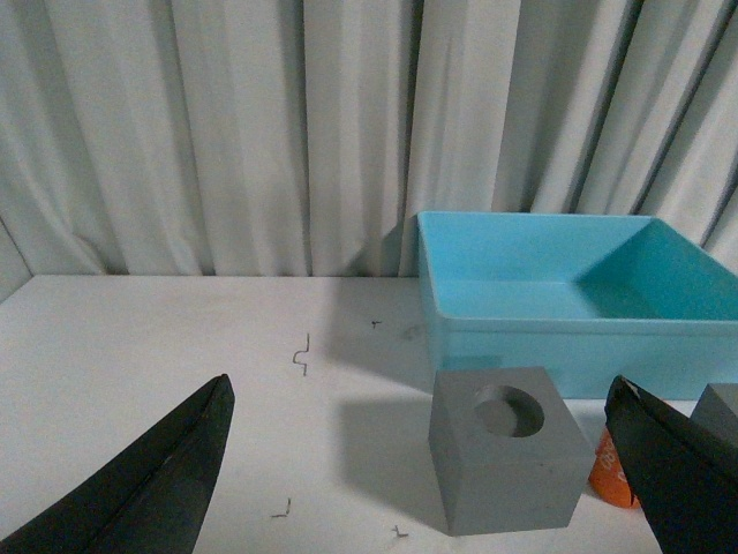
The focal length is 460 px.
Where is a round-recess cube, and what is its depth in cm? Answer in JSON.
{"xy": [506, 463], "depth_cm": 29.0}
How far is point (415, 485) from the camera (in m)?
0.37
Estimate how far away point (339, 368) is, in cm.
48.9
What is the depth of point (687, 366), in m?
0.42
